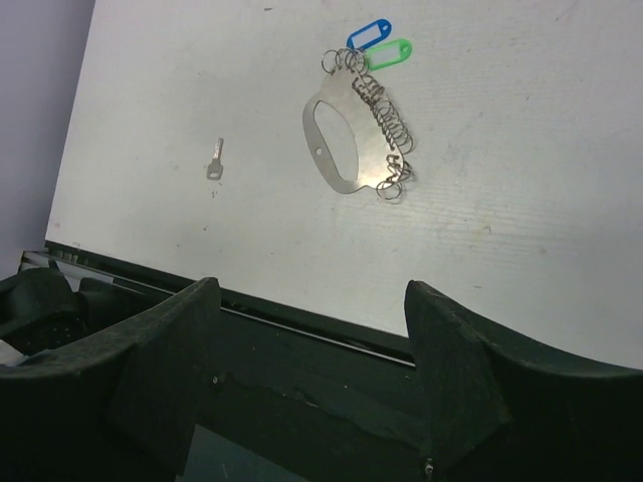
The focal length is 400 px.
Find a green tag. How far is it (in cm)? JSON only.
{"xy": [387, 54], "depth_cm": 39.4}
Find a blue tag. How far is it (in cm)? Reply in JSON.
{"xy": [369, 35], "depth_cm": 40.7}
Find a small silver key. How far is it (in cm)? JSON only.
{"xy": [215, 170], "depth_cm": 49.0}
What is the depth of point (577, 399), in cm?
5.3
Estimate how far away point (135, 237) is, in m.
0.55
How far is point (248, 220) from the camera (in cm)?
45.5
